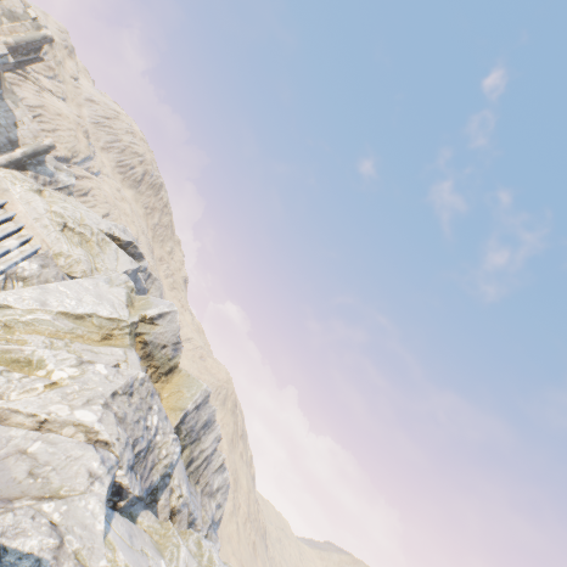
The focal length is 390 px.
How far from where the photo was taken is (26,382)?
52.0 ft

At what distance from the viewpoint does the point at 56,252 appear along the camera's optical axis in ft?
101

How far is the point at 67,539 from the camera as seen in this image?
1104 centimetres

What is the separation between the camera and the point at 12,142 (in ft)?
111

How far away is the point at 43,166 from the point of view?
120 ft

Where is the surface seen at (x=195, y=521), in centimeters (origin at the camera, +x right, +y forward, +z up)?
(-524, 2543, -1442)

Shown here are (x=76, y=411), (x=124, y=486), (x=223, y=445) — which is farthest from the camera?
(x=223, y=445)

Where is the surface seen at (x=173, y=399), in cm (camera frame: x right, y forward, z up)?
(-749, 2853, -794)

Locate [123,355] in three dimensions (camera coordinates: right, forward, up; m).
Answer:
(-9.25, 24.26, -4.14)

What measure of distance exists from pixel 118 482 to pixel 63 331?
10721 millimetres

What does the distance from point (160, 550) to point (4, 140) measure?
107 feet

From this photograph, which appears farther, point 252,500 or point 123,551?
point 252,500

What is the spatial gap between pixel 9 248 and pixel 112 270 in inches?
1172

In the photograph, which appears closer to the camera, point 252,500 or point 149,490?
point 149,490

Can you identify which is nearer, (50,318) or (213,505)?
(50,318)

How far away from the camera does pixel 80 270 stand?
30.6 m

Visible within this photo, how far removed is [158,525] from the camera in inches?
847

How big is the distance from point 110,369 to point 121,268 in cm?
1814

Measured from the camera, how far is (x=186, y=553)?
18.3 metres

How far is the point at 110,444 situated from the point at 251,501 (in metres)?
66.2

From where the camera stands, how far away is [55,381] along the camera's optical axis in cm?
1655

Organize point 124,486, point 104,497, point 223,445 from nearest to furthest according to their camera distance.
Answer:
1. point 104,497
2. point 124,486
3. point 223,445

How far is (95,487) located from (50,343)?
1245cm
